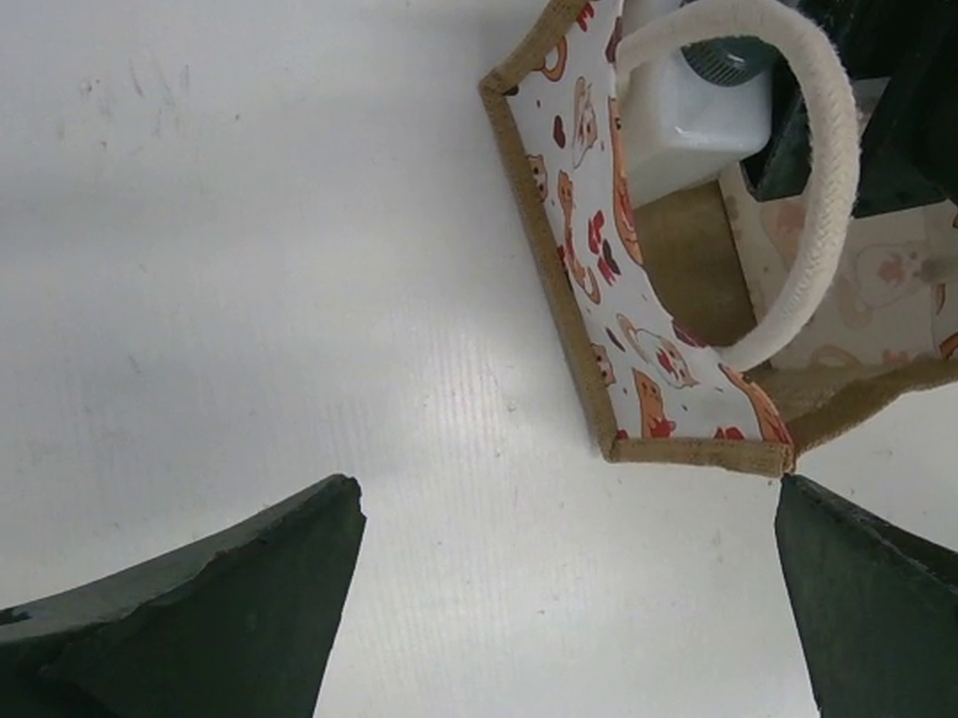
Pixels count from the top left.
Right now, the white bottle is 15.0 cm from the gripper tips.
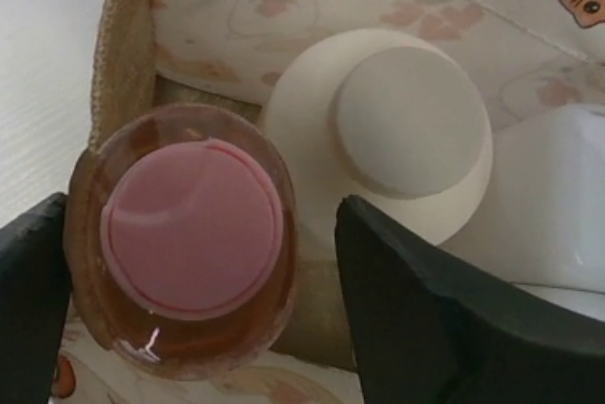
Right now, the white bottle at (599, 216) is 9.2 cm from the gripper tips.
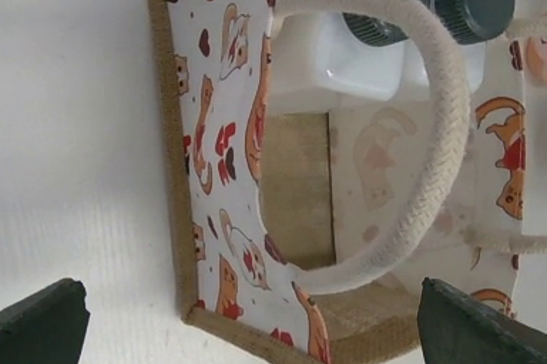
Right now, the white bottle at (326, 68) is 11.4 cm from the gripper tips.
